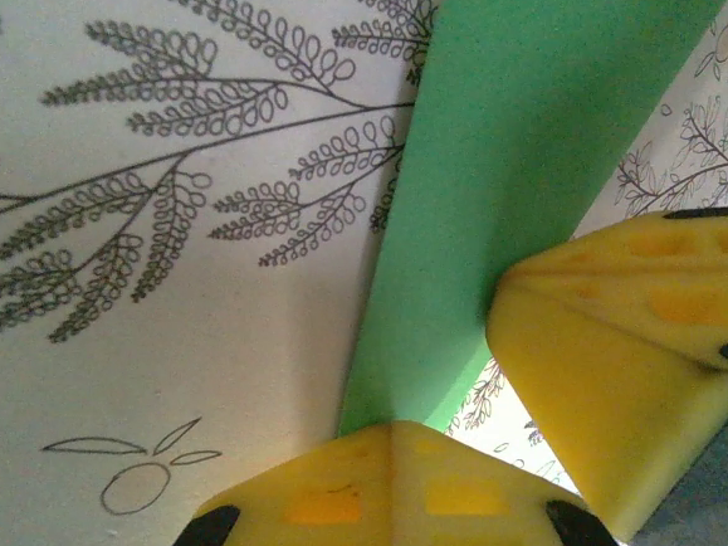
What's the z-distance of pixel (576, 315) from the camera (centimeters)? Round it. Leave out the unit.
7
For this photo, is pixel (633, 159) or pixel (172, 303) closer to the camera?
pixel (172, 303)
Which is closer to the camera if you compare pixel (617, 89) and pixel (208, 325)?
pixel (208, 325)
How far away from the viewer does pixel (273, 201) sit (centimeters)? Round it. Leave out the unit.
7
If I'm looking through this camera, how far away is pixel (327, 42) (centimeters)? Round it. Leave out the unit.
6
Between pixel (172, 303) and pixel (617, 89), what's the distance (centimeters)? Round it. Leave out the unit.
9
